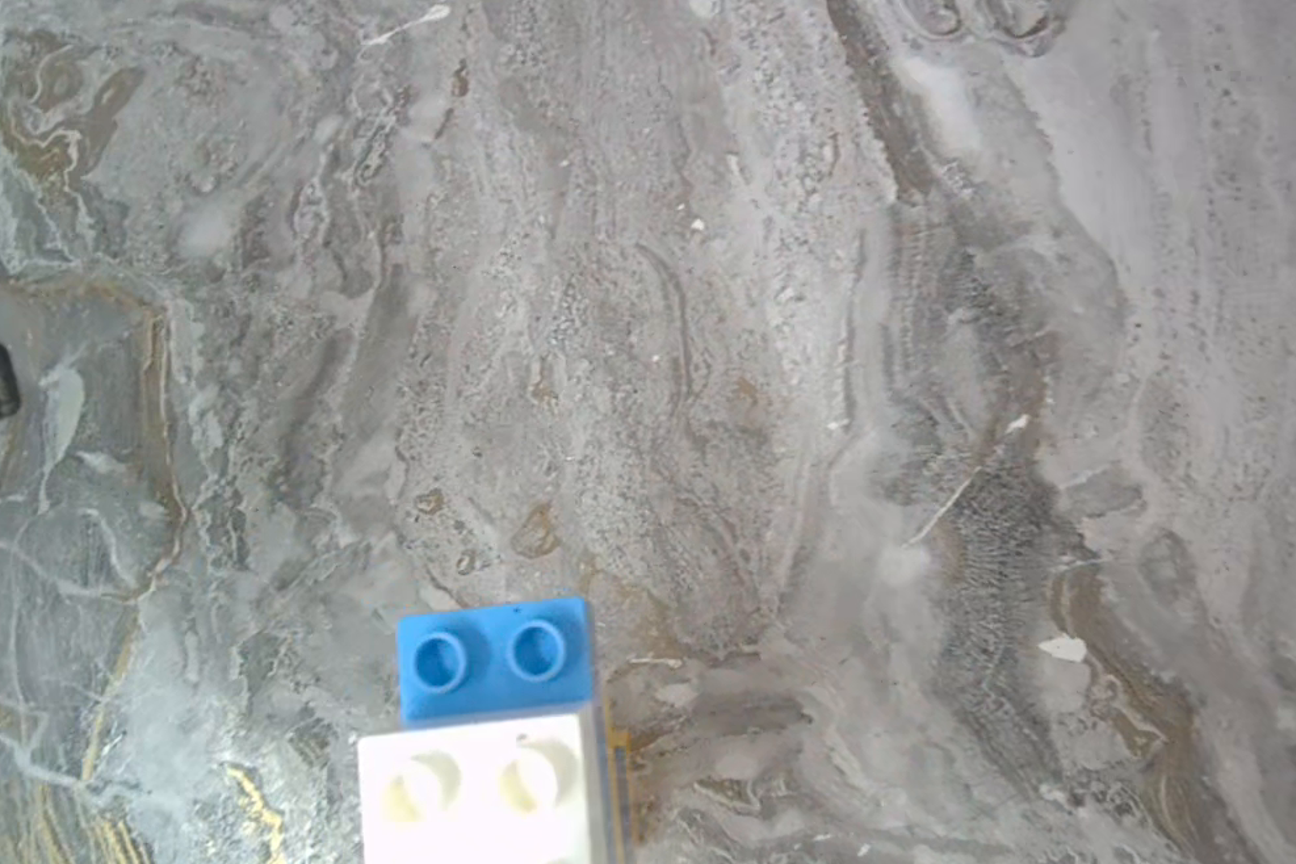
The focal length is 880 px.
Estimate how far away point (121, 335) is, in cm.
27.6
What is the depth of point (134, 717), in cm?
26.1
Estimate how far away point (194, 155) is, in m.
0.28
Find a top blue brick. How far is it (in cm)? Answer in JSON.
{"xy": [493, 662], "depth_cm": 14.0}
